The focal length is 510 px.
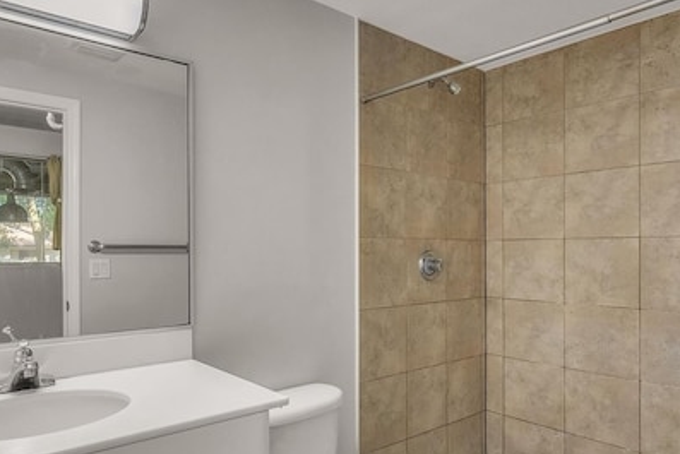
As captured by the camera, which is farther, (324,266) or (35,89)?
(324,266)

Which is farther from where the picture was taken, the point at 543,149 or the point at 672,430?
the point at 543,149

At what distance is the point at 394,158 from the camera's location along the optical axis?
236cm

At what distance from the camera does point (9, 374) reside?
1257mm

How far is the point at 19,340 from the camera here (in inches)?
50.8

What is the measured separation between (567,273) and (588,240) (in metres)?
0.18

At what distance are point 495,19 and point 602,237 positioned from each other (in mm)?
1092

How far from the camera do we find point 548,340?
2.60 m

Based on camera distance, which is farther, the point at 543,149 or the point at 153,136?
the point at 543,149

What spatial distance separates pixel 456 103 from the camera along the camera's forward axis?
2.71 metres

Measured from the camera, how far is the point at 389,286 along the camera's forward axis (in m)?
2.31

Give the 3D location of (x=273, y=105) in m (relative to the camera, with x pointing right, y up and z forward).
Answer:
(-0.26, 0.45, 1.91)

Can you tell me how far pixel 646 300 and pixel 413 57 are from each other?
1.50 m

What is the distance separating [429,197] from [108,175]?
1.51 meters

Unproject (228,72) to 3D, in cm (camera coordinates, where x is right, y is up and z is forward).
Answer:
(-40, 54, 179)

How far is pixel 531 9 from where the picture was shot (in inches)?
87.4

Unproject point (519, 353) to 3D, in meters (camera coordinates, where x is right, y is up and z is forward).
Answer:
(0.93, -0.67, 2.70)

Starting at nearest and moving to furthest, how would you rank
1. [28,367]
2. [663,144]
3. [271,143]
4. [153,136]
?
[28,367]
[153,136]
[271,143]
[663,144]

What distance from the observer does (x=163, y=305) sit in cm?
157

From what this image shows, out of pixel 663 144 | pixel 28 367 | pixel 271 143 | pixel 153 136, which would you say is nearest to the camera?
pixel 28 367

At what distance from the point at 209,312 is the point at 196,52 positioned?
88 cm

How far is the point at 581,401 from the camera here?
2.47m

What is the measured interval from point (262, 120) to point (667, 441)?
7.00 feet
